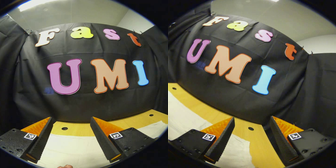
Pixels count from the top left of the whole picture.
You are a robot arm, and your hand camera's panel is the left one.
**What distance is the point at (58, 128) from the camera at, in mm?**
494

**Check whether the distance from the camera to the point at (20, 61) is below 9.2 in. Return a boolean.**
False

